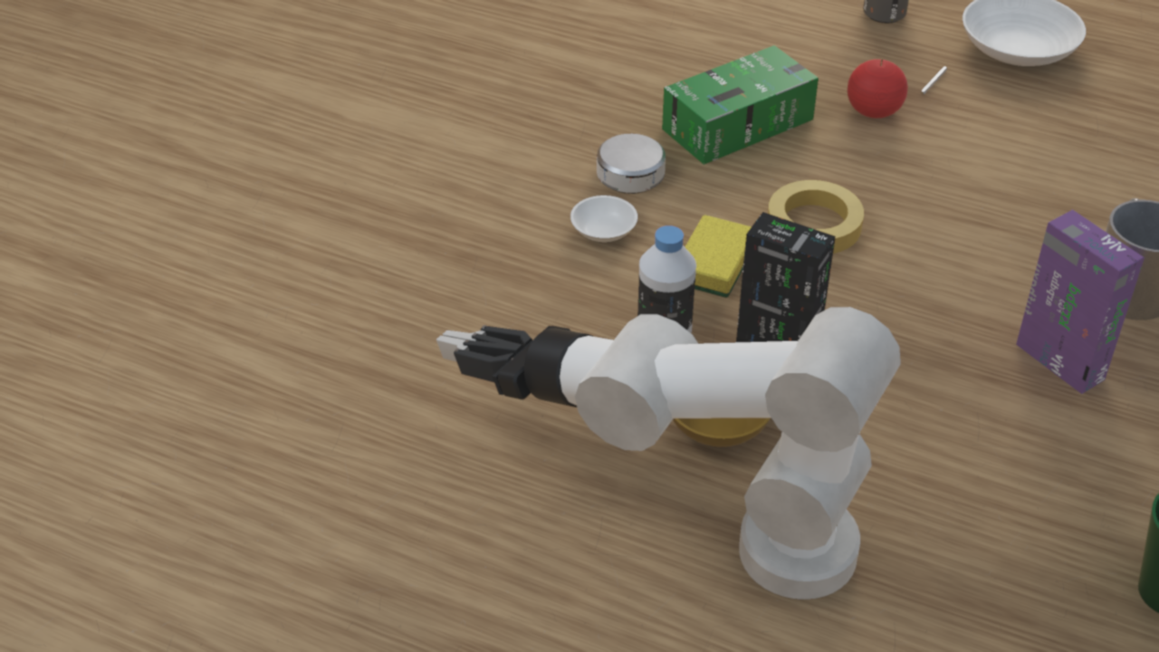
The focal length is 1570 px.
### Guess how far the box seen at (739, 104) is from the lens.
Options: 6.4 ft | 30.5 ft | 3.0 ft | 14.0 ft
6.4 ft

### Guess how far the can seen at (630, 163) is from the lens.
Options: 16.9 ft | 10.3 ft | 6.3 ft | 27.6 ft
6.3 ft

### Check which of the point at (732, 67) and the point at (186, 378) is farther from the camera.
Options: the point at (186, 378) | the point at (732, 67)
the point at (732, 67)

